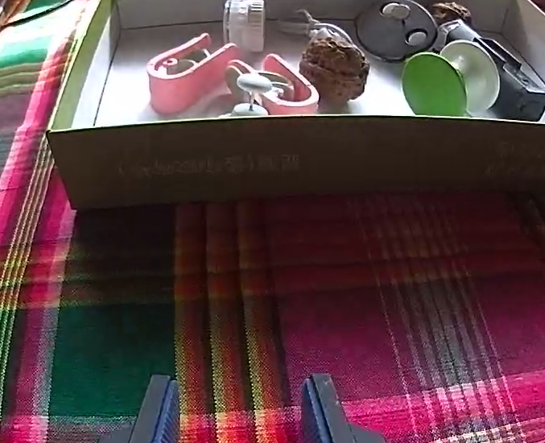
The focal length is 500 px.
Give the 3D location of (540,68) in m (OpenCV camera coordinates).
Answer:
(0.155, -0.090, 0.247)

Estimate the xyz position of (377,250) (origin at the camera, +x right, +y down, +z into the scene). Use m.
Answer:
(0.035, 0.009, 0.161)

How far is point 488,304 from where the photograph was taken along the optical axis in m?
0.148

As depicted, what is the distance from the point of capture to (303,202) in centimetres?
17.3

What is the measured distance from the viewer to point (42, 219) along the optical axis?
16.6 centimetres

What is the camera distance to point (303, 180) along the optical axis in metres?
0.166

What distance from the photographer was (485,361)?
0.440 feet

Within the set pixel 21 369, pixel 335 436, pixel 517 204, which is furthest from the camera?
pixel 517 204

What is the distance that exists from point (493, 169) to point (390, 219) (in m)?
0.045

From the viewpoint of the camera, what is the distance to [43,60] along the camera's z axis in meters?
0.245

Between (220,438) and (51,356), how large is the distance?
55 millimetres

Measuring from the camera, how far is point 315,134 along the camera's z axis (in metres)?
0.152

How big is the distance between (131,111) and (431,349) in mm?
152

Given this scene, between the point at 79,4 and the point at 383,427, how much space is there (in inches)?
12.38

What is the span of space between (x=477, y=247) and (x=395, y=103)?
0.084 metres

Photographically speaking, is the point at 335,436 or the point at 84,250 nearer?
the point at 335,436

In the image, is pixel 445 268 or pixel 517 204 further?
pixel 517 204

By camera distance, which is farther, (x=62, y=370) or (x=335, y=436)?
(x=62, y=370)

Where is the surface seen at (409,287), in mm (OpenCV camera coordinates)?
(43, 20, 152)

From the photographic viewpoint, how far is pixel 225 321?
0.141 meters

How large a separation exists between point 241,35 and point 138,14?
0.231 feet

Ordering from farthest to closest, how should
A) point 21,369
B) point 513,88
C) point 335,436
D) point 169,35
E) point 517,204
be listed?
point 169,35 > point 513,88 > point 517,204 > point 21,369 > point 335,436

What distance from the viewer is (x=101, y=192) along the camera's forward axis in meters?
0.160
